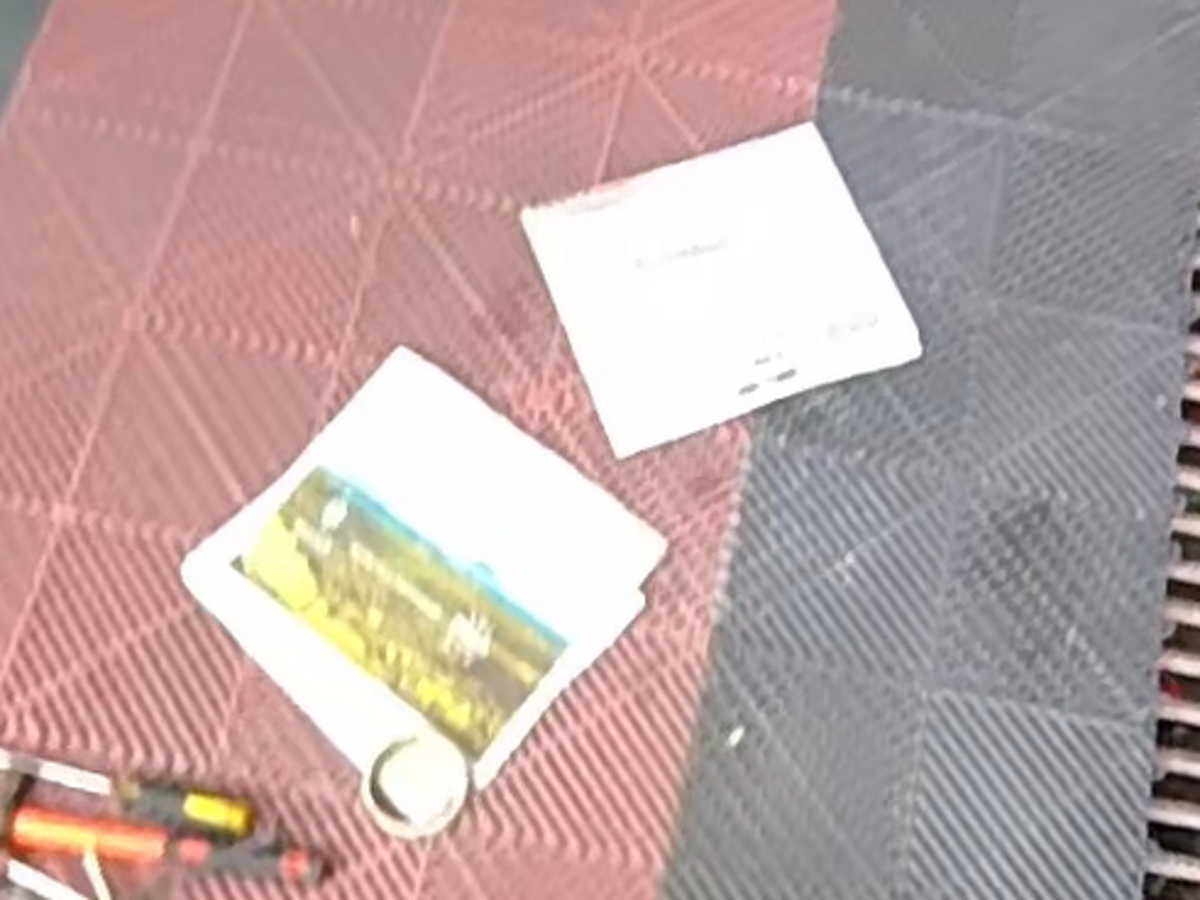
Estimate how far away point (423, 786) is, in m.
1.254
